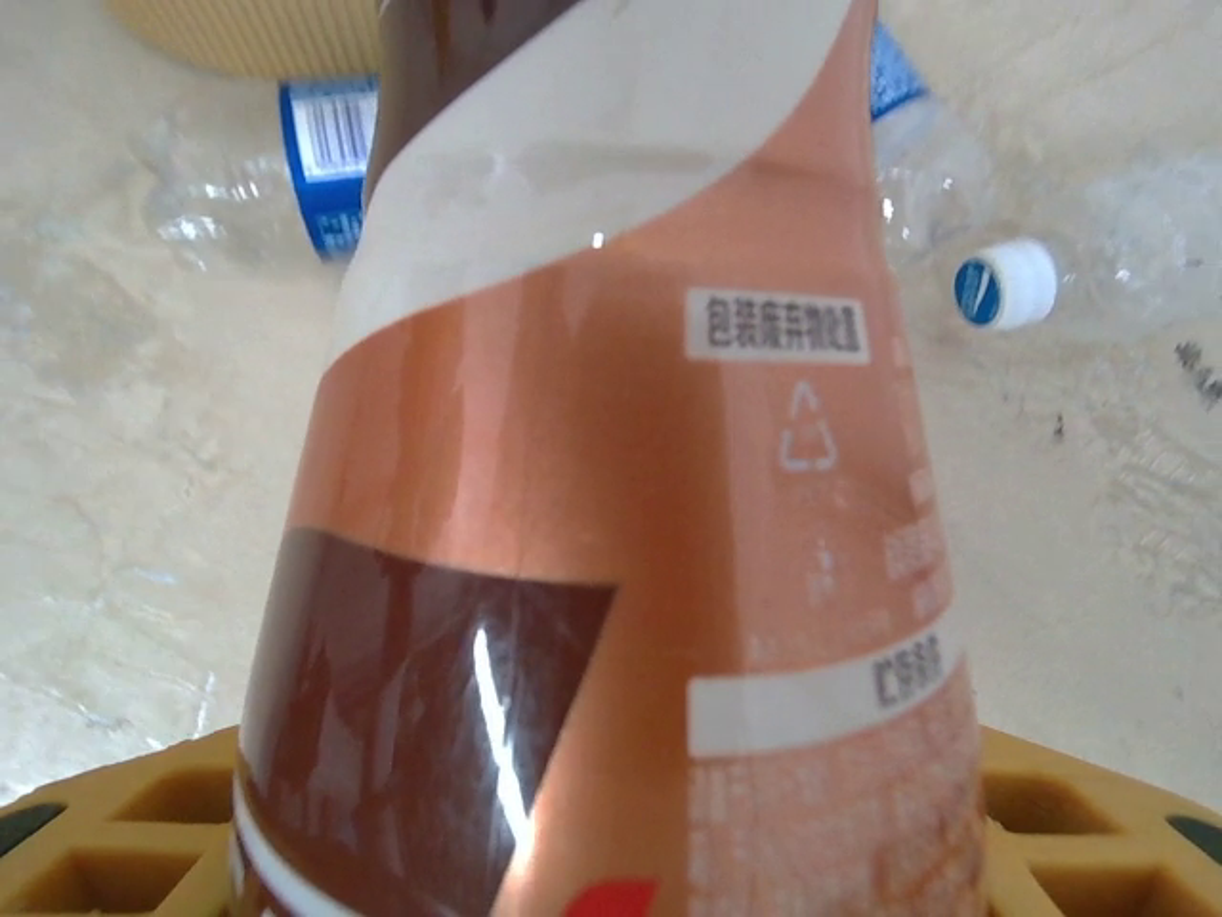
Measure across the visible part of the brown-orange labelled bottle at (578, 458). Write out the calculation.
Real size ~ 5.3 cm
Opposite edges: (302, 458), (927, 458)
Apparent size = 927 - 302 = 625 px
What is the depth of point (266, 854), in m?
0.057
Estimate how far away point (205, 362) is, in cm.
26.6
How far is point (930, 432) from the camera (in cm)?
29.4
